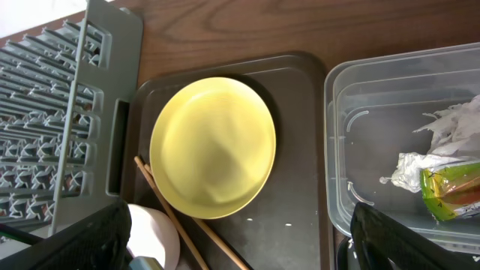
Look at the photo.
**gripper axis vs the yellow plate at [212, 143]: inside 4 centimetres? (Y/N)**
N

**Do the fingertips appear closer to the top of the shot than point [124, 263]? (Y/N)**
Y

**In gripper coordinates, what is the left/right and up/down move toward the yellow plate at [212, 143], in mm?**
36 left, 81 down

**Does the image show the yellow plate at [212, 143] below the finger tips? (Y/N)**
N

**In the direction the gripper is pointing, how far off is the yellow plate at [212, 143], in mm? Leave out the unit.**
228

